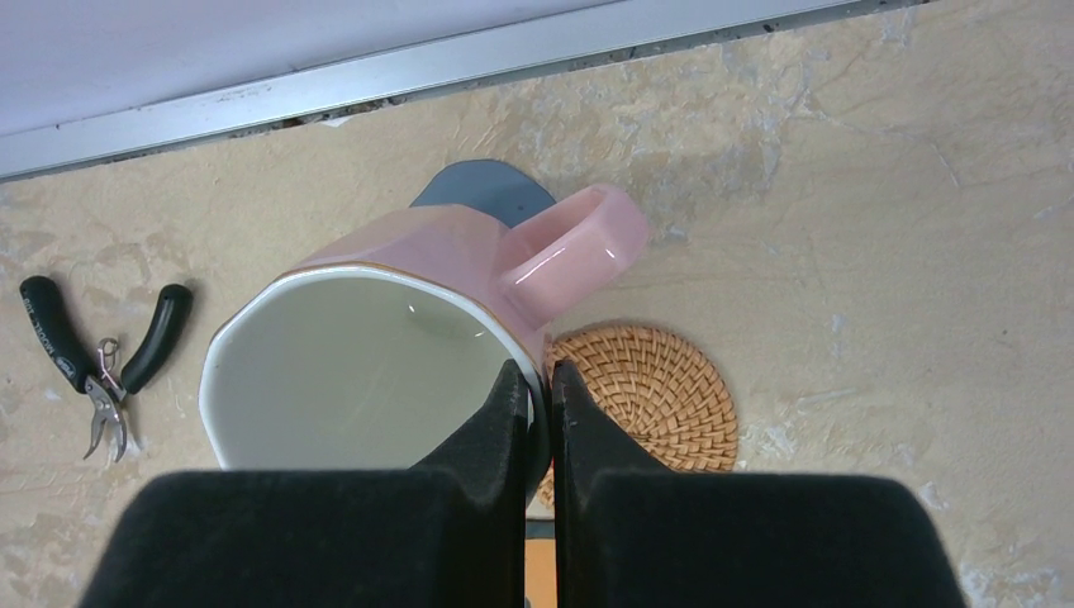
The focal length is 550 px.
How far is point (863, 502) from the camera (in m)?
0.033
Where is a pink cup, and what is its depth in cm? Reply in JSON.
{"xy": [352, 366], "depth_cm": 16.1}
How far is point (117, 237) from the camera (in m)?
0.269
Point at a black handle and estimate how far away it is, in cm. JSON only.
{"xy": [42, 298], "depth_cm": 26.4}
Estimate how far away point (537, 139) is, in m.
0.247
